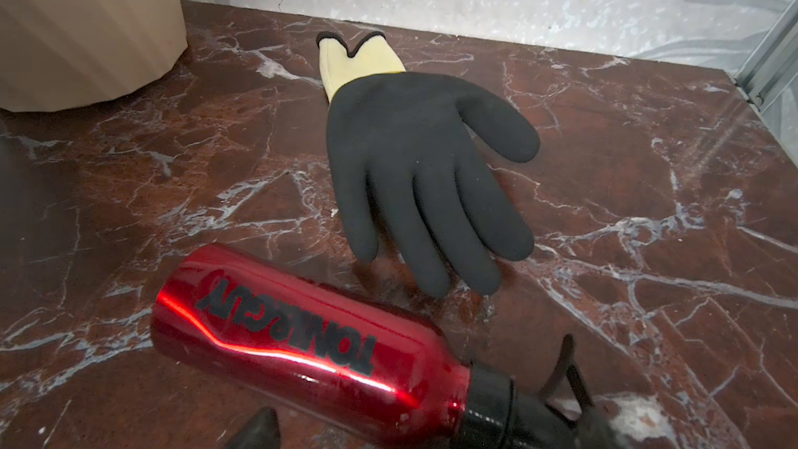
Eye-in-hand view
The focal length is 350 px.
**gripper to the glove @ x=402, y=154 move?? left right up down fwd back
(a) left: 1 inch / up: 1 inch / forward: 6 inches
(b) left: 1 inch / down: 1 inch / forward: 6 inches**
a

